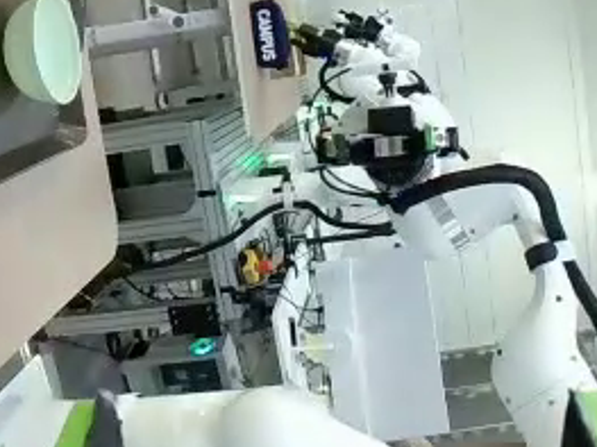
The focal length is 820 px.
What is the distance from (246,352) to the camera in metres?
3.42

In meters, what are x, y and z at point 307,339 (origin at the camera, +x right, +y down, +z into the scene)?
(0.026, 0.389, 2.753)

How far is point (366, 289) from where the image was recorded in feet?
8.93

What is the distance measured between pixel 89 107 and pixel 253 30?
1506 millimetres

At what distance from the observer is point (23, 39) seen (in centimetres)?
73.3

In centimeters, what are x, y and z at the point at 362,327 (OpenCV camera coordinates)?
(20.4, 34.4, 269.0)

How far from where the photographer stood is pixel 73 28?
841 millimetres

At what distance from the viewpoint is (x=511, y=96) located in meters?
4.92

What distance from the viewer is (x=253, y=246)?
106.27 inches

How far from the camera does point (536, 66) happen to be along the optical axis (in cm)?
483.8

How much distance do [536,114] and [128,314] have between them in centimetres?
329.9

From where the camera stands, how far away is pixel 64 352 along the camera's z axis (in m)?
2.83

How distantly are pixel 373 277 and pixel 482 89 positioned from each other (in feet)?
8.43

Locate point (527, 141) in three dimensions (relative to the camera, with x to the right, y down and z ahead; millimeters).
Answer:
(1434, -509, 5014)

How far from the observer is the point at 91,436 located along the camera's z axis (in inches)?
5.13
